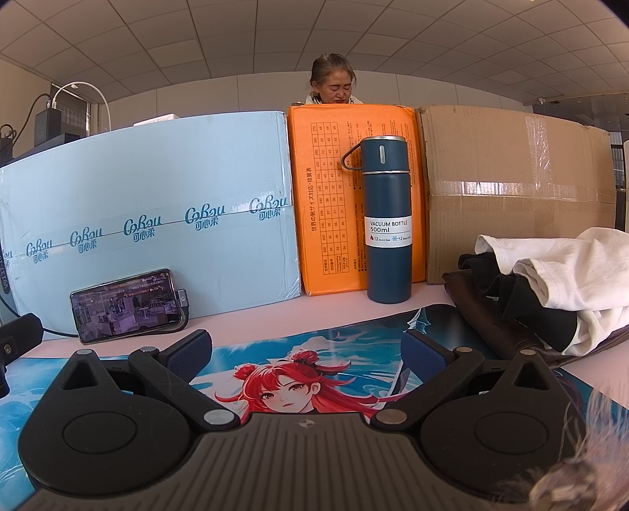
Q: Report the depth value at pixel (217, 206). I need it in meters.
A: about 0.370 m
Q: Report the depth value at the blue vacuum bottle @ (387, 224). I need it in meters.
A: about 0.360 m
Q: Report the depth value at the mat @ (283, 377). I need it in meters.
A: about 0.246 m
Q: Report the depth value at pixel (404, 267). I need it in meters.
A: about 0.377 m
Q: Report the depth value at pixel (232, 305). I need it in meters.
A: about 0.404 m
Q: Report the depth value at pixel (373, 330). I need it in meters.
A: about 0.318 m
